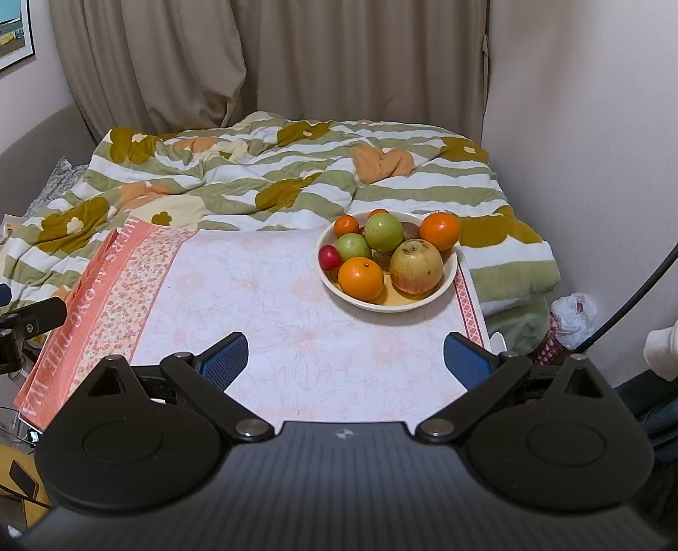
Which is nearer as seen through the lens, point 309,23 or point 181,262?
point 181,262

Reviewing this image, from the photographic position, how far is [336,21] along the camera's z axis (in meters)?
1.103

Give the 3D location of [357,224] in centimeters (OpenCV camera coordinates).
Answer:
(2.2, -5.4, 46.9)

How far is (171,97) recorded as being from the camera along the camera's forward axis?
1213 mm

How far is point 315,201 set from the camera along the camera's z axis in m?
0.821

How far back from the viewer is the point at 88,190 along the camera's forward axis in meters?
0.932

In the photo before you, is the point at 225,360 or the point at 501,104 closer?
the point at 225,360

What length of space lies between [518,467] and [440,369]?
1.081ft

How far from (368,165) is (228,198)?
0.451m

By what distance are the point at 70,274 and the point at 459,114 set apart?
177.5 cm

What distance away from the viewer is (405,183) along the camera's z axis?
0.968 metres

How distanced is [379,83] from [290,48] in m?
0.449

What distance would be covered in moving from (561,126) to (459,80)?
2.340ft

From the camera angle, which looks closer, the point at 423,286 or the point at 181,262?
the point at 423,286

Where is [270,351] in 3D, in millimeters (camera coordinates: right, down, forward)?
(-88, 111, 371)

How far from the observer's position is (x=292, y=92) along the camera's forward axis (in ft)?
4.498

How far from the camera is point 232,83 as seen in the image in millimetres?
1173

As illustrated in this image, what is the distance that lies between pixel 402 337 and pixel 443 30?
1.392 metres

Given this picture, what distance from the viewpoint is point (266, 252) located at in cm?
49.5

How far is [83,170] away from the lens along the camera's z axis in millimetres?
1082

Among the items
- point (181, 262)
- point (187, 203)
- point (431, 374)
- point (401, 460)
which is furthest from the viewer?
point (187, 203)

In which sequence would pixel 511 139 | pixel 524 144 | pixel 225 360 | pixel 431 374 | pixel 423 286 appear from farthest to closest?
1. pixel 511 139
2. pixel 524 144
3. pixel 423 286
4. pixel 431 374
5. pixel 225 360

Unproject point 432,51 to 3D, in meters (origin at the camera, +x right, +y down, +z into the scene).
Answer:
(0.410, -0.966, 1.193)
